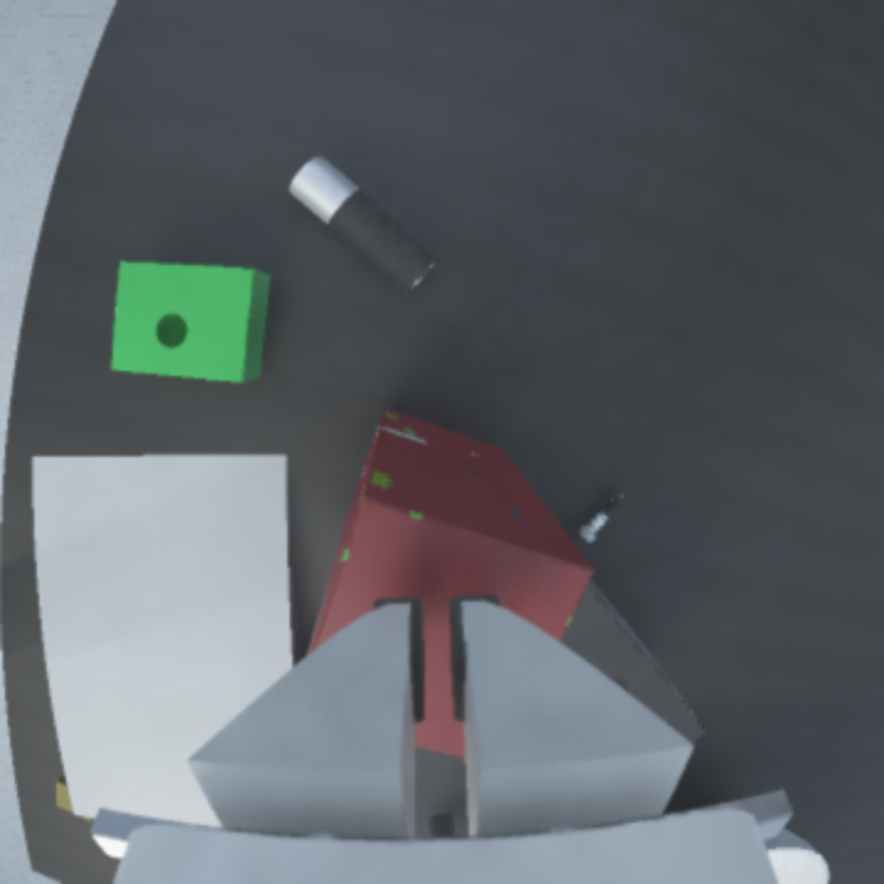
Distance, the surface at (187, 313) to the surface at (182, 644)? Roughly 16 cm
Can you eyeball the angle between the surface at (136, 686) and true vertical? Roughly 77 degrees
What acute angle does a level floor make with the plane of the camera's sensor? Roughly 12 degrees
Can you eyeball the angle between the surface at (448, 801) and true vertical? Roughly 89 degrees
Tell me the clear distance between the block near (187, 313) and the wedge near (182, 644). Roughly 4 cm
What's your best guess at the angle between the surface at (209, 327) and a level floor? Roughly 0 degrees
